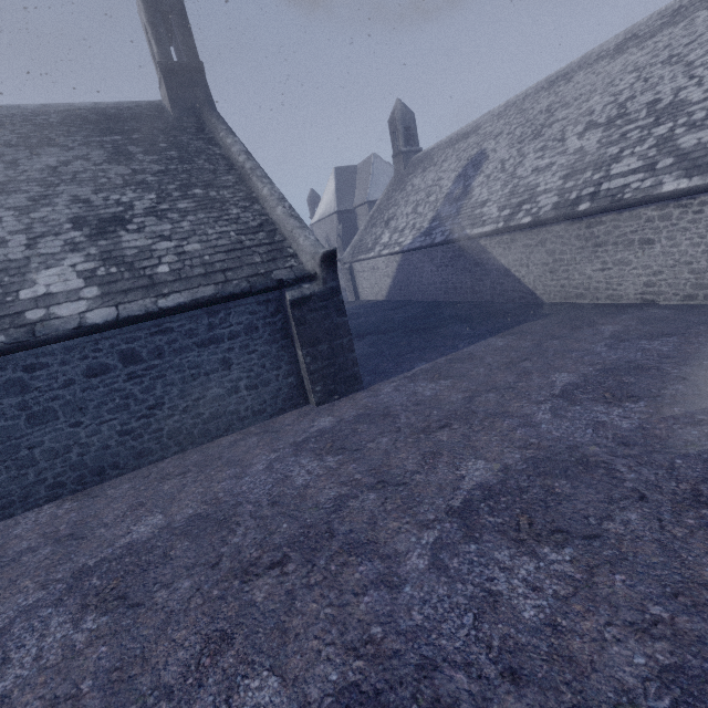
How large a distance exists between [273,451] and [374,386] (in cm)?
300

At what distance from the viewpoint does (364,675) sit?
268 centimetres

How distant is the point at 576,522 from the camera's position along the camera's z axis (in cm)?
357

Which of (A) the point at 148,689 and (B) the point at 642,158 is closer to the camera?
(A) the point at 148,689

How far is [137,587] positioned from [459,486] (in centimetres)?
393

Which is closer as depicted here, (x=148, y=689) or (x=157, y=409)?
(x=148, y=689)

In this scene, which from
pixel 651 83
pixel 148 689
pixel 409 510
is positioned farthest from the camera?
pixel 651 83

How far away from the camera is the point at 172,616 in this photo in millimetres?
3539

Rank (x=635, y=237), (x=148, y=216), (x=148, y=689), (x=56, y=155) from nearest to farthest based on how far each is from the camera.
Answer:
(x=148, y=689) → (x=148, y=216) → (x=56, y=155) → (x=635, y=237)

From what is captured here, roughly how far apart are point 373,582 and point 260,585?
47.1 inches

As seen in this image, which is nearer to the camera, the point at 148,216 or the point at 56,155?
the point at 148,216

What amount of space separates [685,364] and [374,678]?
707 centimetres

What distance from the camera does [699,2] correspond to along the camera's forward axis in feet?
38.1

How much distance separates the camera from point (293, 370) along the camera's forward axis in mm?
7996

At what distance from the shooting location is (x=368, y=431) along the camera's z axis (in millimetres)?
6352

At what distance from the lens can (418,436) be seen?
19.1 ft

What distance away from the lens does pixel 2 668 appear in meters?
3.39

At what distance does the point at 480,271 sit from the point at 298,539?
13.9 metres

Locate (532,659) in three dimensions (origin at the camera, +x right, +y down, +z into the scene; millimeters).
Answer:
(1284, 2199, 2545)

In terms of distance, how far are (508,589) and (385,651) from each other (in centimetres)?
117

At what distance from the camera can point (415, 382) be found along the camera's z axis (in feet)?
26.8

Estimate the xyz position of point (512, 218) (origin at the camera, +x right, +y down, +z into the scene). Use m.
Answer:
(5.94, -5.07, 13.24)

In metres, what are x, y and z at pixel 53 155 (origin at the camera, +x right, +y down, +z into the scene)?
(-7.50, -4.96, 8.84)
